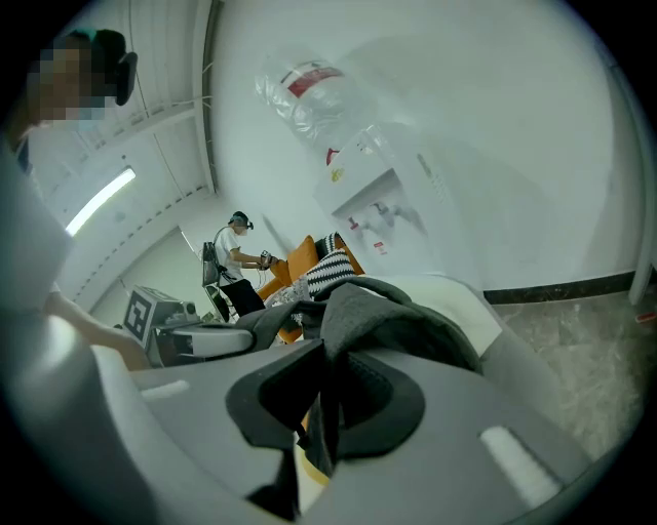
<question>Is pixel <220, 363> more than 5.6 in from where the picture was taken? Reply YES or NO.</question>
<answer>NO</answer>
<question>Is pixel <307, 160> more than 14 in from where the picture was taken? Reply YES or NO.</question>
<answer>YES</answer>
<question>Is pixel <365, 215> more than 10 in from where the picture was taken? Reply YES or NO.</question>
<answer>YES</answer>
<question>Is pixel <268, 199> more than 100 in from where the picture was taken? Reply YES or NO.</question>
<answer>NO</answer>
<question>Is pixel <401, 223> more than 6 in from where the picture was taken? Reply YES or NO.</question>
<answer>YES</answer>
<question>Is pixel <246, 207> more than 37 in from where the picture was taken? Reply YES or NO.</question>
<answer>YES</answer>
